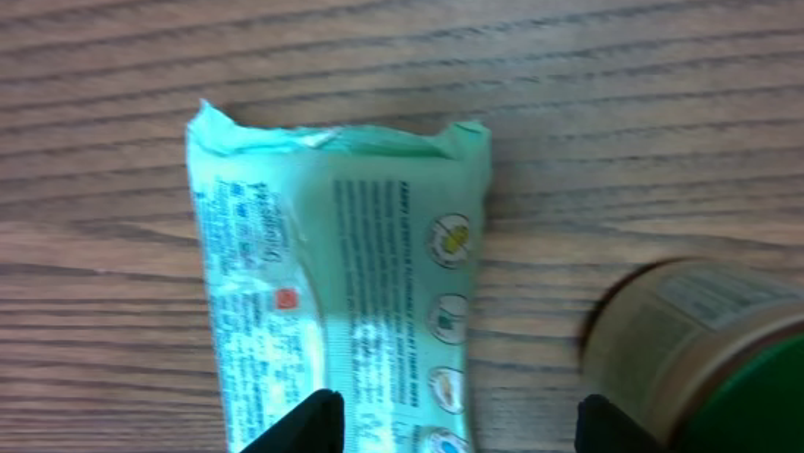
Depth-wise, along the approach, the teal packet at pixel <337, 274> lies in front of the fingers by 3 cm.
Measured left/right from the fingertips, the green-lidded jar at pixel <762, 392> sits 5 cm right.
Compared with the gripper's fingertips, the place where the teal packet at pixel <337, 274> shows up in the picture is higher.
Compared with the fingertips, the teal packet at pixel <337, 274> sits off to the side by 3 cm left.
